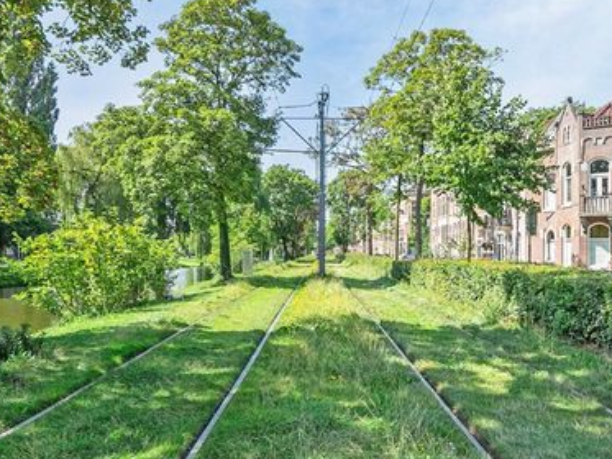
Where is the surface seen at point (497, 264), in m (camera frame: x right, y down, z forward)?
(5.66, 1.05, 16.43)

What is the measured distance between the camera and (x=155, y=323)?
1186 cm

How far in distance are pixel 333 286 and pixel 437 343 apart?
12.4 meters

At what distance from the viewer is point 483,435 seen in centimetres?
484

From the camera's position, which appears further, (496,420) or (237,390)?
(237,390)

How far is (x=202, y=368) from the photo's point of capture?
764cm

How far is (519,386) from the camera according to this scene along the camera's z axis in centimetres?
657

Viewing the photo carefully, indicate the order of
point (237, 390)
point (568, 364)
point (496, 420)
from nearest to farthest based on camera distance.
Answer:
point (496, 420)
point (237, 390)
point (568, 364)

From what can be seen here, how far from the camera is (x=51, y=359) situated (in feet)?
26.4

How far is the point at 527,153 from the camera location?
17.2 m

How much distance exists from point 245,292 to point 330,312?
26.1 ft

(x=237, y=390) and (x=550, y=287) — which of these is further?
(x=550, y=287)

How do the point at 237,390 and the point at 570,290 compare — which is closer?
the point at 237,390

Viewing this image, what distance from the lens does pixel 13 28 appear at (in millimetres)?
9832

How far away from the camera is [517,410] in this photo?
5548 mm

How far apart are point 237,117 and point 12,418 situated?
66.4ft

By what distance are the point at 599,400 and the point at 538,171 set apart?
40.7ft

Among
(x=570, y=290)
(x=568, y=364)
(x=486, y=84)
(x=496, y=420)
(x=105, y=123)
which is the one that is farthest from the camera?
(x=105, y=123)

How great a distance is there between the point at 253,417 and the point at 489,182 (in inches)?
530

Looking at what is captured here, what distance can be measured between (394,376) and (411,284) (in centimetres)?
1527

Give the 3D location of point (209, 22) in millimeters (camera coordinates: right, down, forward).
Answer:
(-4078, -8775, 24393)

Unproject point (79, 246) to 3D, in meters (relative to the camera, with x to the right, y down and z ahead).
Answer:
(-5.84, 0.46, 14.73)

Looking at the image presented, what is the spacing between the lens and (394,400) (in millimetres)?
5865
